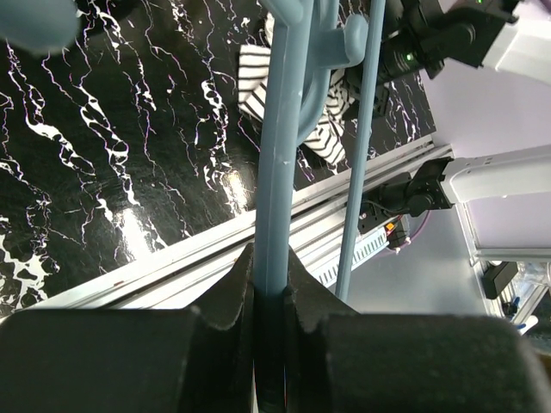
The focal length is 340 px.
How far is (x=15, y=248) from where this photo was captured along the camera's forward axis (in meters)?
0.346

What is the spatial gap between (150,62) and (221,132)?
0.430 ft

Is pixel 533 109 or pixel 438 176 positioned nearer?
pixel 438 176

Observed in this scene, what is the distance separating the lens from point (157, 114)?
0.443 metres

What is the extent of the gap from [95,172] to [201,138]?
0.483ft

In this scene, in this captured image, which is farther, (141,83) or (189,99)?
(189,99)

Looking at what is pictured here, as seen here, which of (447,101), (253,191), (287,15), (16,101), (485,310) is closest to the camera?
(287,15)

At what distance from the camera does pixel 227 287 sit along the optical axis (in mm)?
94

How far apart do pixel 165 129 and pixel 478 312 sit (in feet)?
2.792

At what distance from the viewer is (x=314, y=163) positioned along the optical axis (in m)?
0.589

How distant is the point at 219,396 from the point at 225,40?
0.546m

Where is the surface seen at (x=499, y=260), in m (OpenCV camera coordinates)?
(0.562, 0.128, 0.836)

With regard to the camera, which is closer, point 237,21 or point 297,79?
point 297,79

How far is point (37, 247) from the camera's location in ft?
1.169

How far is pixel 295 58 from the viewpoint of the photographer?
0.286 ft

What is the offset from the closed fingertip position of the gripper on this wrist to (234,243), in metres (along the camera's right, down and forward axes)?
(-0.060, 0.031, 0.342)

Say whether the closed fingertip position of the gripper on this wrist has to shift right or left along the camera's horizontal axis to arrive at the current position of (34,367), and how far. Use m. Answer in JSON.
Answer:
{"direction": "left", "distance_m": 0.020}

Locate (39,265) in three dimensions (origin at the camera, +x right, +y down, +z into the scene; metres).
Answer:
(-0.255, 0.060, 0.356)

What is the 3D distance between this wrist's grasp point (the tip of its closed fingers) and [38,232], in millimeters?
330

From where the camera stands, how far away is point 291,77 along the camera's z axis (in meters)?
0.087

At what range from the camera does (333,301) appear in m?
0.084

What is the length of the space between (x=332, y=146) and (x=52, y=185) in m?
0.413

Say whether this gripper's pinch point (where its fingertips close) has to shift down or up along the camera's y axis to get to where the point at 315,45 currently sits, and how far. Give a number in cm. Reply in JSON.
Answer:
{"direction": "up", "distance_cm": 7.6}

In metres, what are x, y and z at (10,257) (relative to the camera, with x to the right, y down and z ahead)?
(-0.275, 0.050, 0.343)

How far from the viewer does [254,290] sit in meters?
0.096

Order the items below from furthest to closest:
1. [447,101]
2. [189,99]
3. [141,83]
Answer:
[447,101], [189,99], [141,83]

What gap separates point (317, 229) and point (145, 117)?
0.318 meters
